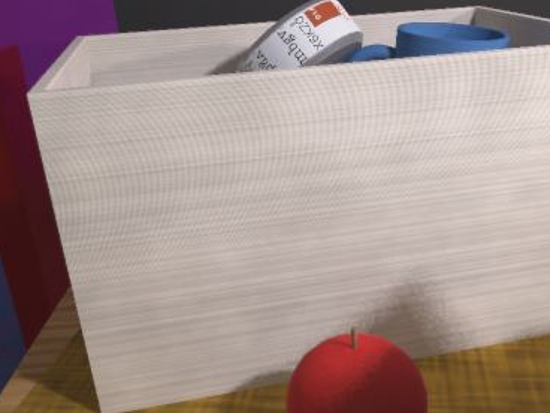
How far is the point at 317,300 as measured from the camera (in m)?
0.351

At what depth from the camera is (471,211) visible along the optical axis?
1.138 feet

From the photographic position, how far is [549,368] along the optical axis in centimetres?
35.4

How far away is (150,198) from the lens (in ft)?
1.038

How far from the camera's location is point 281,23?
40.1 centimetres

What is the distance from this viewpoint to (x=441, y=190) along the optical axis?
0.340 metres

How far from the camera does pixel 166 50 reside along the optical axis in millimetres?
483

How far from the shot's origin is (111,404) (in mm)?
353
